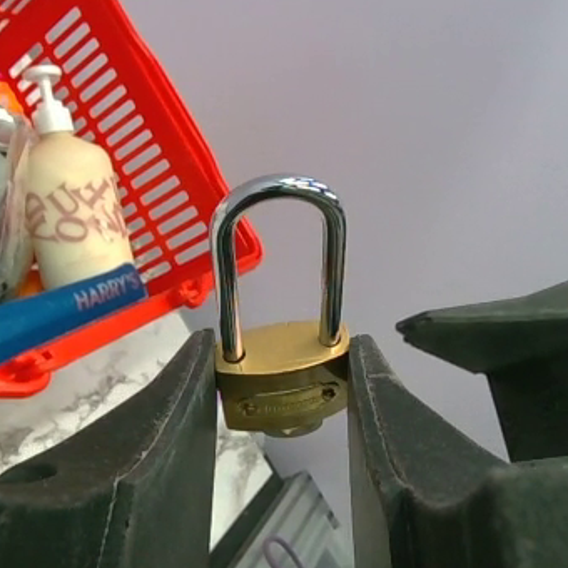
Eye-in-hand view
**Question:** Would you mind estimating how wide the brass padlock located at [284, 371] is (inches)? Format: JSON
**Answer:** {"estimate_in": 1.0}

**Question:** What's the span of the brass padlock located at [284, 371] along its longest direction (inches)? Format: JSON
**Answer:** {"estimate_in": 2.3}

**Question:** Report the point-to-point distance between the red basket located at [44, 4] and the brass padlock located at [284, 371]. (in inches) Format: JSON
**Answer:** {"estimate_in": 22.0}

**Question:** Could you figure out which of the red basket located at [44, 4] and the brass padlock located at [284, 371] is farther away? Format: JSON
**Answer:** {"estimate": "red basket"}

